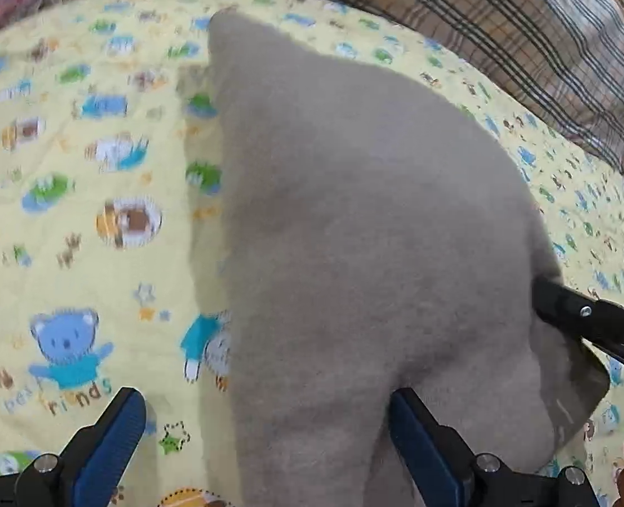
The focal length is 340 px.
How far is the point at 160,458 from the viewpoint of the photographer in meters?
0.093

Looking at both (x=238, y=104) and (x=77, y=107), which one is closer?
(x=238, y=104)

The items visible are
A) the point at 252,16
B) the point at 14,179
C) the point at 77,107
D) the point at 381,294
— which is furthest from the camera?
the point at 252,16

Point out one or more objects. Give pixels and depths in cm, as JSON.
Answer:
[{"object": "beige fleece garment", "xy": [361, 259], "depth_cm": 10.4}, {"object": "yellow cartoon-print bedsheet", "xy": [22, 237], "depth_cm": 11.7}]

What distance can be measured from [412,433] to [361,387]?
2.1 centimetres

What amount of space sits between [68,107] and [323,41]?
25.4 cm

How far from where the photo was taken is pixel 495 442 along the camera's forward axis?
0.112 meters

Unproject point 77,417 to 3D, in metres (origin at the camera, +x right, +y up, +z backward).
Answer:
(-0.081, -0.055, -0.089)

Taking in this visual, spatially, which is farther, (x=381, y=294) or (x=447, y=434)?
(x=381, y=294)

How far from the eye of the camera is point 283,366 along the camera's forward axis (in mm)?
90

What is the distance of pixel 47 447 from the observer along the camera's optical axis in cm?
7.7

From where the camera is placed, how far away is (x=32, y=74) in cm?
17.7

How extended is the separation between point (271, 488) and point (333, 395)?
3.1 cm

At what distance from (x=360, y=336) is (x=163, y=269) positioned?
0.293 feet

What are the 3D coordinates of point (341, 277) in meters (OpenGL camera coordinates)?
(0.009, -0.007, -0.101)

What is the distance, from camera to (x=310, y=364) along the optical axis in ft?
0.296

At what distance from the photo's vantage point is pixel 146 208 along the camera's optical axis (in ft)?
0.497

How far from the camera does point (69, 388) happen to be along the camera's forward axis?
9.3 centimetres
